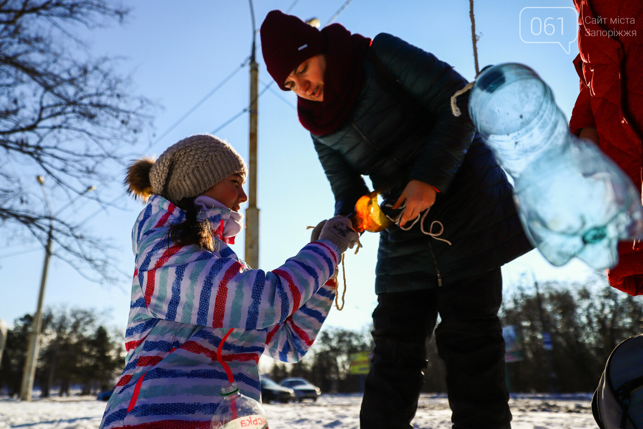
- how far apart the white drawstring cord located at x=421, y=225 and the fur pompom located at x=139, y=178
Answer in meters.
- Close to 0.72 meters.
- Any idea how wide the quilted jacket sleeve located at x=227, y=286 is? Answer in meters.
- roughly 0.13 meters
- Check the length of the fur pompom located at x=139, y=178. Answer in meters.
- 0.10 meters, roughly.
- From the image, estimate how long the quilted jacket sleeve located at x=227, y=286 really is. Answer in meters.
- About 0.39 meters, I think.
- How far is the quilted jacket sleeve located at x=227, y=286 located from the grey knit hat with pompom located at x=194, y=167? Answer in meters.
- roughly 0.38 meters
